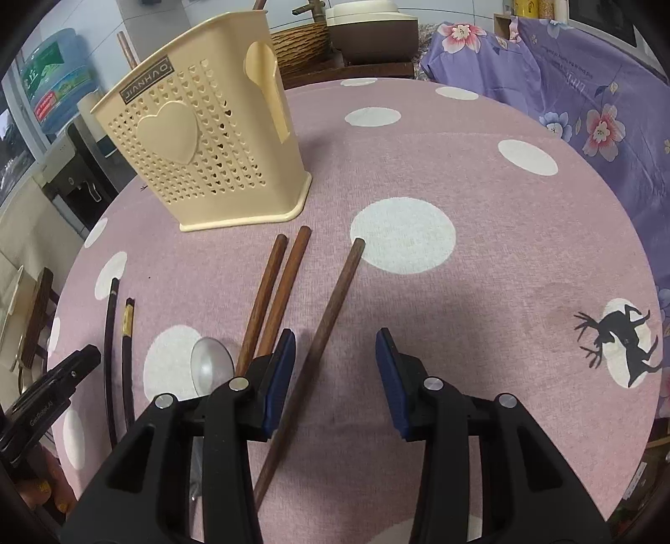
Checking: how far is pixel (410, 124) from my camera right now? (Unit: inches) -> 10.1
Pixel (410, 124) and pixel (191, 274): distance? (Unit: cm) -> 27.7
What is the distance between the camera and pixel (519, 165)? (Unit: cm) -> 18.7
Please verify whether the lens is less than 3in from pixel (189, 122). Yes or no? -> no
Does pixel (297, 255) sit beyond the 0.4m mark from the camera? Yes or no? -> no
